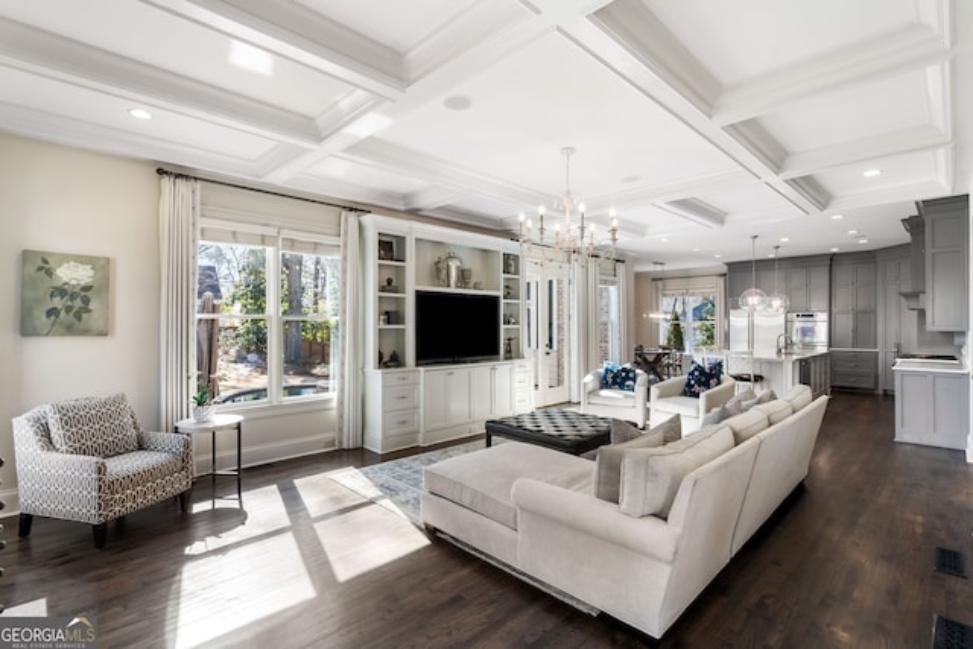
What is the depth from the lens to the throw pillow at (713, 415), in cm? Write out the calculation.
Opposite edges: (701, 423), (729, 414)
Actual size across the view ≈ 20.7 cm
Apparent size = √((729 − 701)² + (423 − 414)²) = 29 px
Focal length ≈ 480 px
Depth = focal length × actual size ÷ apparent size = 480 × 20.7 ÷ 29 = 342.6 cm
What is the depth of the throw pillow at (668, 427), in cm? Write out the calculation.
Opposite edges: (651, 430), (678, 414)
Actual size across the view ≈ 18.5 cm
Apparent size = √((678 − 651)² + (430 − 414)²) = 31 px
Depth = focal length × actual size ÷ apparent size = 480 × 18.5 ÷ 31 = 286.5 cm
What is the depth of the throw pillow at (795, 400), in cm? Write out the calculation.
Opposite edges: (788, 404), (810, 387)
Actual size across the view ≈ 21.9 cm
Apparent size = √((810 − 788)² + (404 − 387)²) = 28 px
Depth = focal length × actual size ÷ apparent size = 480 × 21.9 ÷ 28 = 375.4 cm
